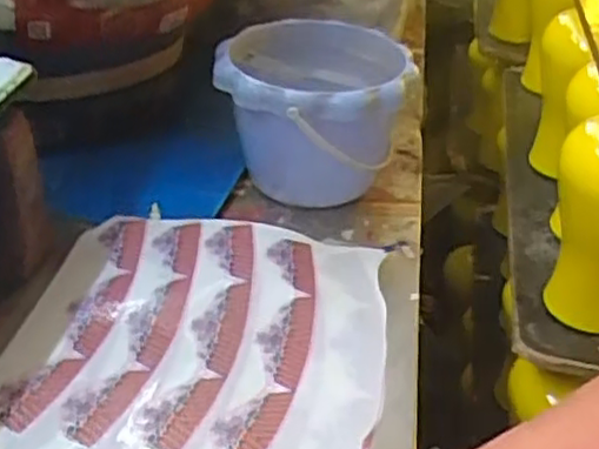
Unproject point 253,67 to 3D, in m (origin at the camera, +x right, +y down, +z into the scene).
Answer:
(-0.041, -0.140, 0.715)

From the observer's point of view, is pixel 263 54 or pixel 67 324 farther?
pixel 263 54

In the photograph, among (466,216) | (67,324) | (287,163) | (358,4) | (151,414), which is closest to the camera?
(151,414)

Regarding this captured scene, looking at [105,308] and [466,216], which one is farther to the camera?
[466,216]

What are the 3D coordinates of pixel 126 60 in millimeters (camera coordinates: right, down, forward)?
(-144, -136, 668)

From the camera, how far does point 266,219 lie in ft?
2.110

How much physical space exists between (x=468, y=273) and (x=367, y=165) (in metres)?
0.832

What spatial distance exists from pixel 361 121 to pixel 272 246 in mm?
115

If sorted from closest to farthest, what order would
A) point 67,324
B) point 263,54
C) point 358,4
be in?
1. point 67,324
2. point 263,54
3. point 358,4

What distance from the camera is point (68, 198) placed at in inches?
26.15

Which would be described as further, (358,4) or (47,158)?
(358,4)

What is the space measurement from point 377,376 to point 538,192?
1.446ft

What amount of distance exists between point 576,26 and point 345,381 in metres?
0.537

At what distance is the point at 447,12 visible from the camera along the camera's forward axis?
2.718 m

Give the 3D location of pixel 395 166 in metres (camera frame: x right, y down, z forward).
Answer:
(0.093, -0.056, 0.768)

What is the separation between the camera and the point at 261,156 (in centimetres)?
64.0

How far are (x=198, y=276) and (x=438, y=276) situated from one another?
89.3 centimetres

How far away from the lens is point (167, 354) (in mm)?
514

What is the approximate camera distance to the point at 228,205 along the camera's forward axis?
67.1 centimetres

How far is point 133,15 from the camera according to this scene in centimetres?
60.8

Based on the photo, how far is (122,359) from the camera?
1.653 ft

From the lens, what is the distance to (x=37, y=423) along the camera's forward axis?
0.456 m

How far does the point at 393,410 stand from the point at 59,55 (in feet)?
1.172
